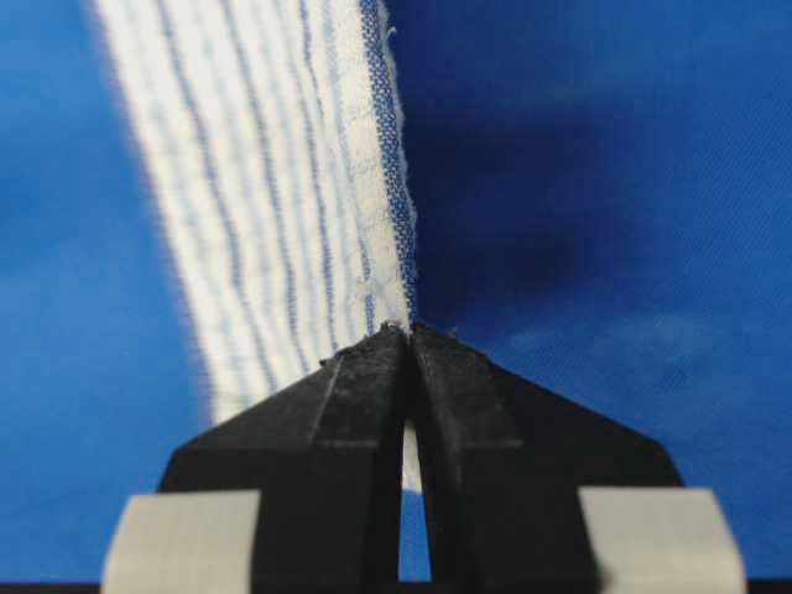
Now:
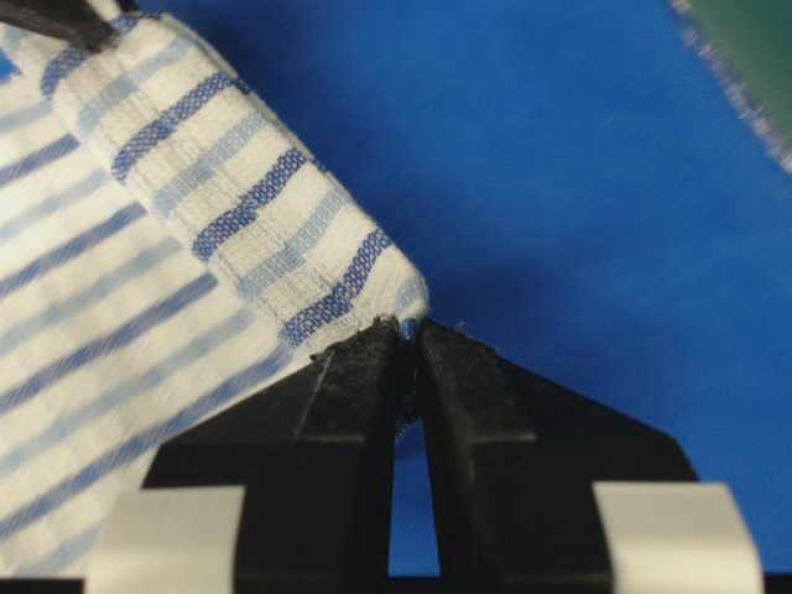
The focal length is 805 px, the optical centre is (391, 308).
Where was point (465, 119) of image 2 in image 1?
out of view
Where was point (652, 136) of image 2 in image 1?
out of view
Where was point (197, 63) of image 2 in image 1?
out of view
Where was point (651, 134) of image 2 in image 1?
out of view
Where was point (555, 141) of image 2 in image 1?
out of view
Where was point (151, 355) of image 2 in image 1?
out of view
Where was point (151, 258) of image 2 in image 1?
out of view
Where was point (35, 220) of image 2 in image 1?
out of view
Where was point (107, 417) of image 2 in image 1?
out of view
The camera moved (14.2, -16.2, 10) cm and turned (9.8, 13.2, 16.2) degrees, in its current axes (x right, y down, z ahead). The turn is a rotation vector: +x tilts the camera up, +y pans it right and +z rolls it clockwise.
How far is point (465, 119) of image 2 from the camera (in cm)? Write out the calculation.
Same point in image 1: out of view, so can't triangulate
Estimated depth ≈ 21.5 cm
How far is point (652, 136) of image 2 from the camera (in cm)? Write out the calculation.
Same point in image 1: out of view, so can't triangulate
Estimated depth ≈ 21.3 cm
